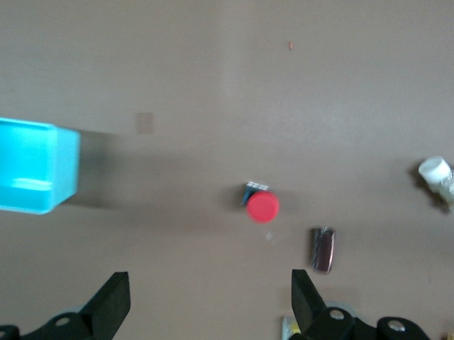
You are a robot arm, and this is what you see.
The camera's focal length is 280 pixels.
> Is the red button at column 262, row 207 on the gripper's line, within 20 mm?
no
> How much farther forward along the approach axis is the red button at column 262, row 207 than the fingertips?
about 168 mm
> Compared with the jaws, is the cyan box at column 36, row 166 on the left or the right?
left
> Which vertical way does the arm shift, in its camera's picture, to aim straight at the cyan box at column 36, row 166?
up
